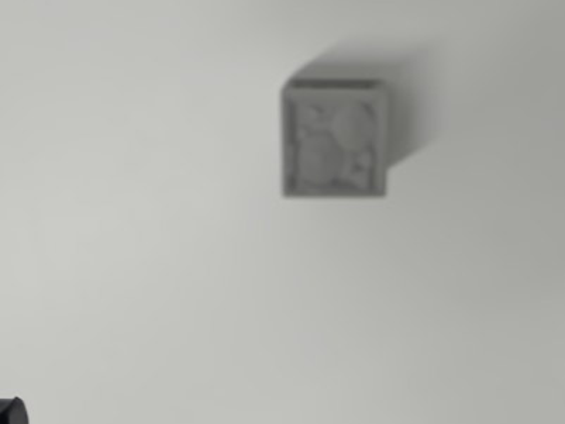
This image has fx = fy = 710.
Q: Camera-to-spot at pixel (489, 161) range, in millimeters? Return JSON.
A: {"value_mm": 399}
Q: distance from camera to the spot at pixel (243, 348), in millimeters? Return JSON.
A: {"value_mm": 440}
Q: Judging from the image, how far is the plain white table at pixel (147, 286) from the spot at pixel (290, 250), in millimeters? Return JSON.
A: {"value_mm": 90}
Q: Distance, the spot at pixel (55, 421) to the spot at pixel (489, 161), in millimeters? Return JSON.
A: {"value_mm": 313}
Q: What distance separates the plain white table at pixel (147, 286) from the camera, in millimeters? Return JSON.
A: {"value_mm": 433}
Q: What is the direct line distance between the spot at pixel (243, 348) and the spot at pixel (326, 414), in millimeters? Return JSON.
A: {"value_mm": 69}
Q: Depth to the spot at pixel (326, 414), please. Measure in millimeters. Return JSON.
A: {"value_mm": 448}
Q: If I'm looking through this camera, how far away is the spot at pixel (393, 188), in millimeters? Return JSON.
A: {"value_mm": 407}
